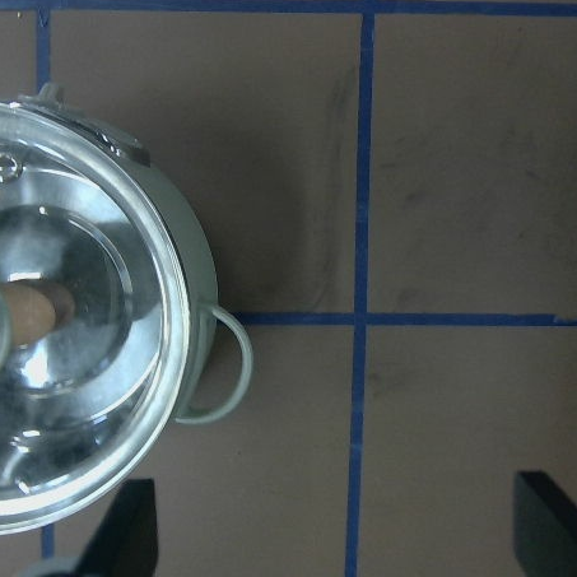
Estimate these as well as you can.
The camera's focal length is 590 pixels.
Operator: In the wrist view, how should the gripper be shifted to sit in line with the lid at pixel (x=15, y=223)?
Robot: 19.3 centimeters to the left, 6.9 centimeters up
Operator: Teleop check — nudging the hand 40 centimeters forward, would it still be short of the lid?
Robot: no
